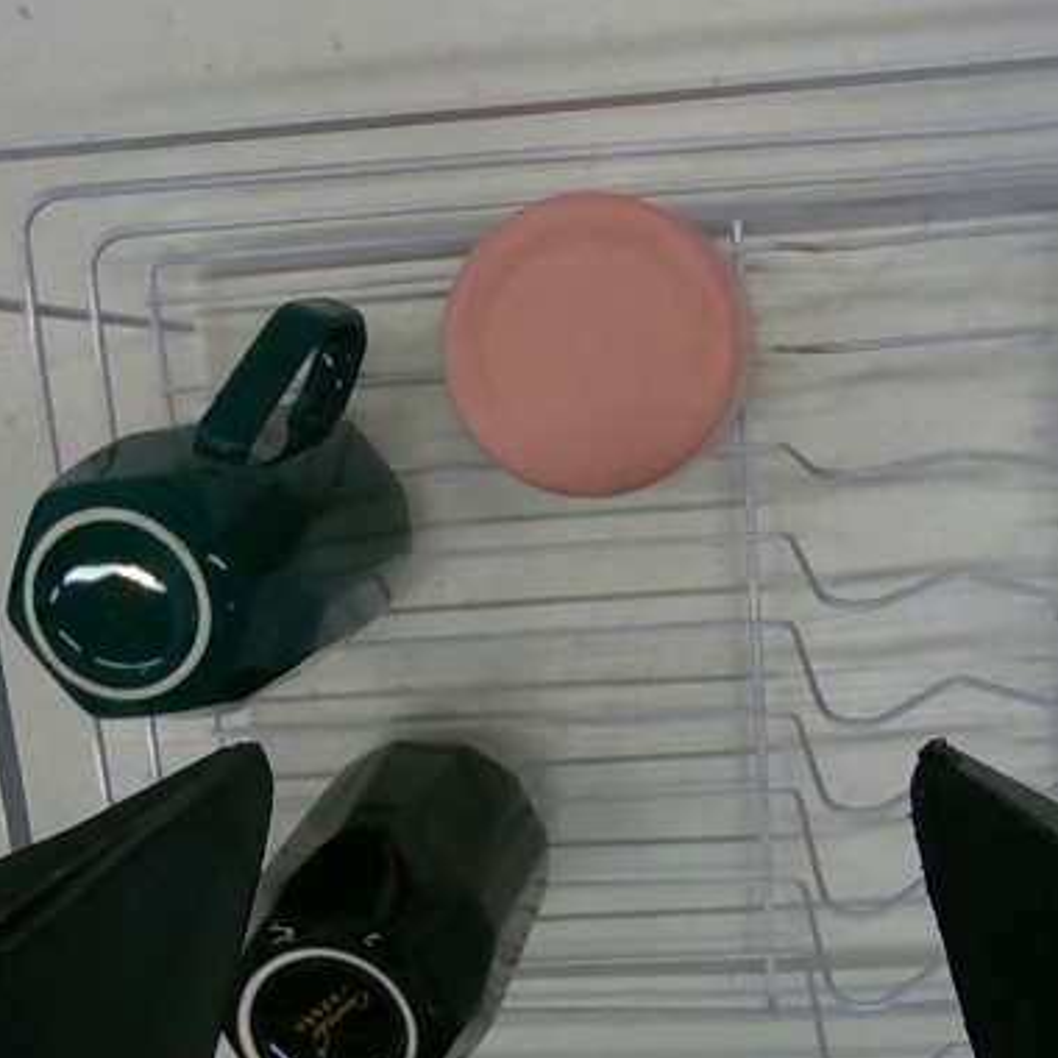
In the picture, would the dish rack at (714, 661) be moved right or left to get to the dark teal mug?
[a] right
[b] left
[b] left

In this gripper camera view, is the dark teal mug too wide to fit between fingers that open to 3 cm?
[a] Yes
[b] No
[a] Yes

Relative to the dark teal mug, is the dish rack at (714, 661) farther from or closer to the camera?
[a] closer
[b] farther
[b] farther

